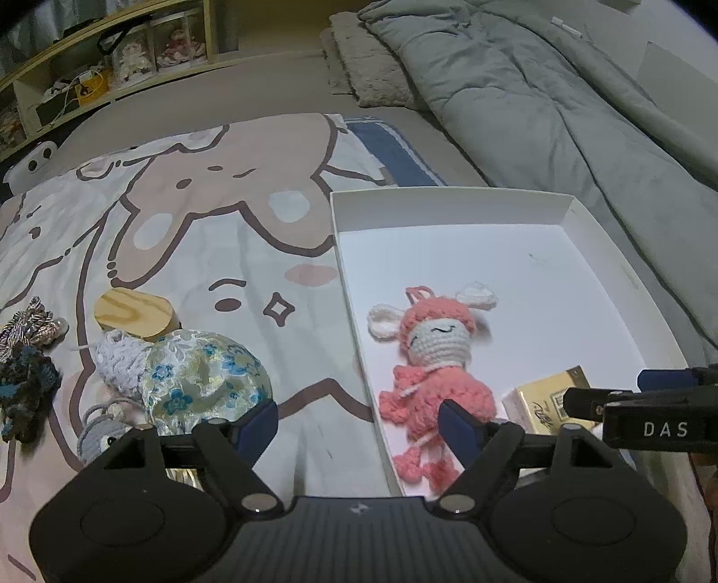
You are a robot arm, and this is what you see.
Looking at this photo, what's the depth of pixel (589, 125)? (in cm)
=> 34.2 cm or so.
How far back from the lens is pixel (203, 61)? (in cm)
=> It's roughly 70.3 cm from the lens.
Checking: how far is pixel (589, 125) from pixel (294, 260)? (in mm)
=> Around 470 mm, point to point.
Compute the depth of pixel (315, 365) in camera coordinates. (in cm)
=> I'd estimate 25.0 cm.
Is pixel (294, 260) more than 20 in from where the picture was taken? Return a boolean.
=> False
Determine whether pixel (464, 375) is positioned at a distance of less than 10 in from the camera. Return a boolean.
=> True
